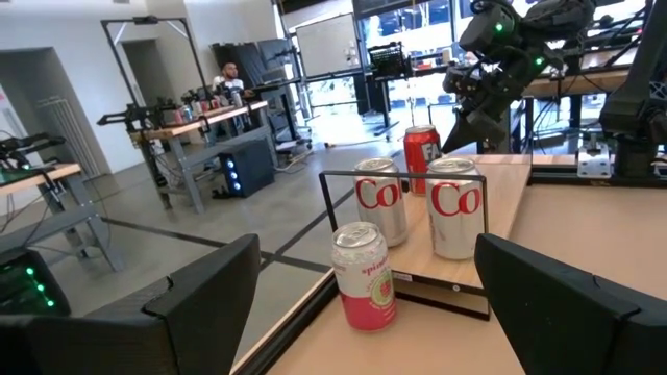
The surface at [263, 50] lies at a distance from the pink-and-silver can at [364, 275] of about 4.02 m.
In camera coordinates, the pink-and-silver can at [364, 275] has a depth of 0.37 m.
Straight-line distance, the surface at [463, 306] to the surface at [316, 95]: 4.06 m.
In this image, the depth of the surface at [583, 213] is roughly 0.56 m.
The range from the camera to the surface at [316, 95] is 4.22 m.
As far as I can tell, the surface at [136, 29] is 4.12 m from the camera.
